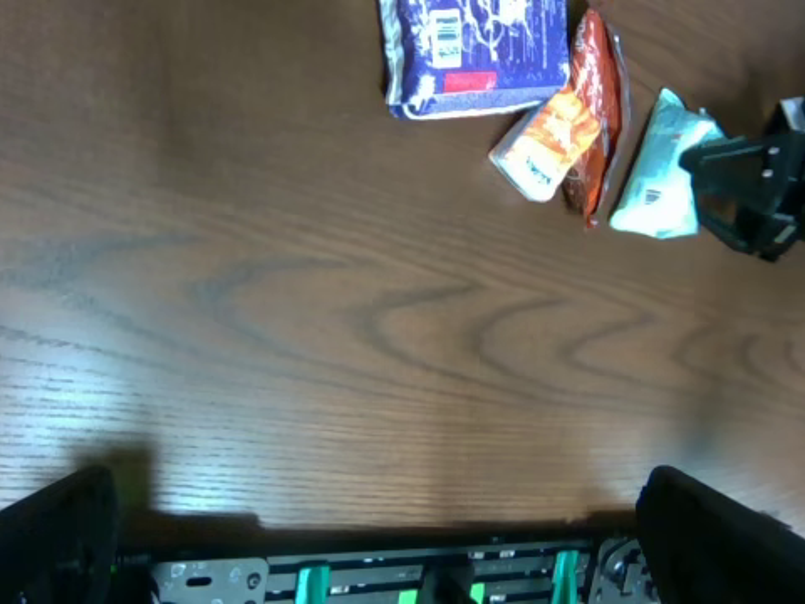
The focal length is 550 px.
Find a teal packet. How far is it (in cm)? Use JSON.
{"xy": [658, 207], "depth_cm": 46.2}
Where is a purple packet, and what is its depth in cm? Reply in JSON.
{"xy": [478, 51], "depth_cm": 34.7}
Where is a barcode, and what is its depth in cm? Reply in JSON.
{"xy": [445, 24], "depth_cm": 33.8}
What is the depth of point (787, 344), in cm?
61.8
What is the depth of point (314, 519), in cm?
40.2
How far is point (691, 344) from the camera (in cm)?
54.9
